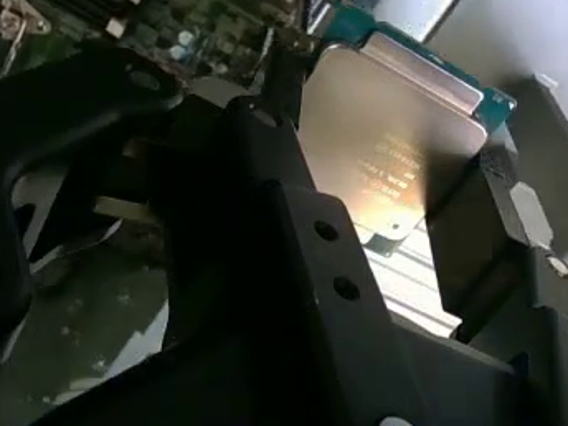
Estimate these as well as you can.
Input: The cpu at (x=387, y=139) is how far from the camera in centimetres? Digits only.
Output: 13.6
Input: Camera distance of the spot at (x=142, y=200) in centimetres? Digits only.
Output: 11.2
Input: Is the spot at (x=339, y=103) nearer to the point the photo was taken from than the spot at (x=444, y=377)?
Output: no
Input: Where along the depth axis is the spot at (x=131, y=167), counting from the camera in centimetres? Digits only.
Output: 10.9
Input: Of the two, the spot at (x=378, y=349) and the spot at (x=307, y=139), which one is farther back?
Output: spot at (x=307, y=139)
